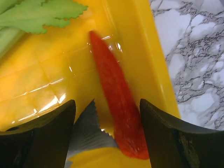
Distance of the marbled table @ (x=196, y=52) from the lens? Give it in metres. 0.167 m
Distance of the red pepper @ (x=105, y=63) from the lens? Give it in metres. 0.136 m
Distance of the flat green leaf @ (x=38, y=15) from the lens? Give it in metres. 0.114 m
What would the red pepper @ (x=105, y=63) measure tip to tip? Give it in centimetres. 12.0 cm
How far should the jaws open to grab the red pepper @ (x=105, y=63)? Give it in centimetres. 2.6 cm
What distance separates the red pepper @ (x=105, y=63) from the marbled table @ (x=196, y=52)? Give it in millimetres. 116 mm
